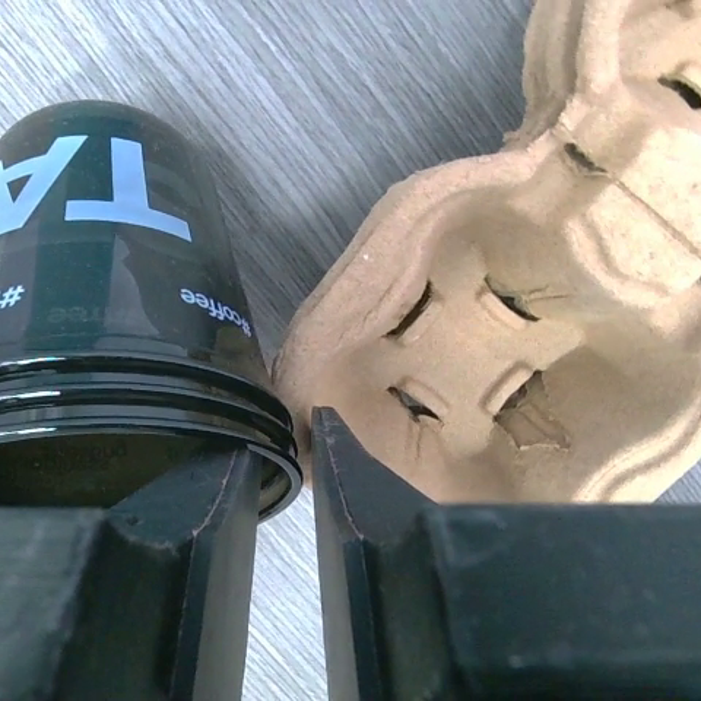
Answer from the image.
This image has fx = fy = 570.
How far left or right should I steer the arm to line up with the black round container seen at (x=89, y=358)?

Left 3.2 cm.

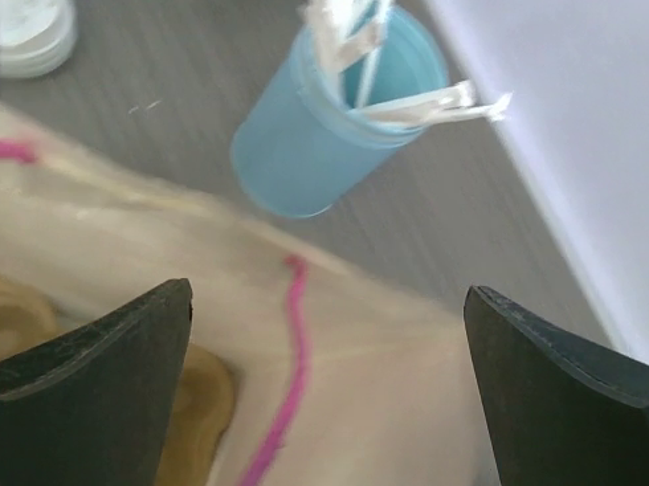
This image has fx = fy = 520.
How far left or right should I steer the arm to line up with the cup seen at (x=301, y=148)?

Left 2.1 cm.

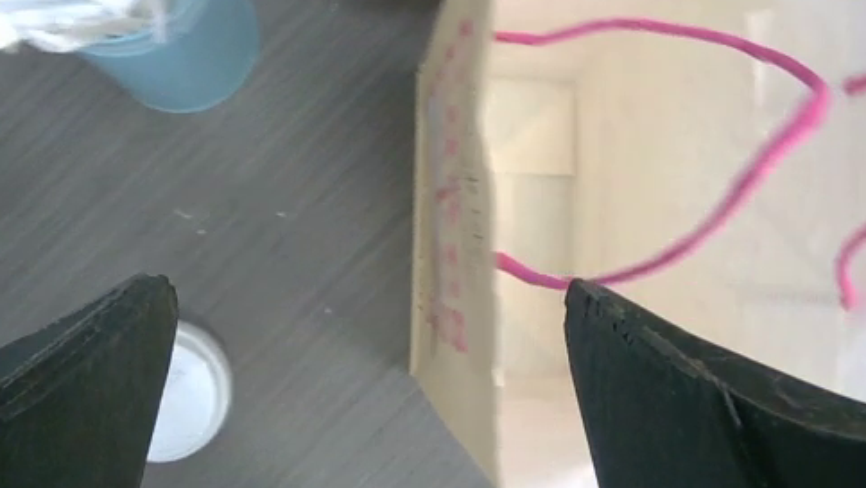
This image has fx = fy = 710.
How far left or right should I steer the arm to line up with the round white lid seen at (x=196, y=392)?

Left 11.4 cm.

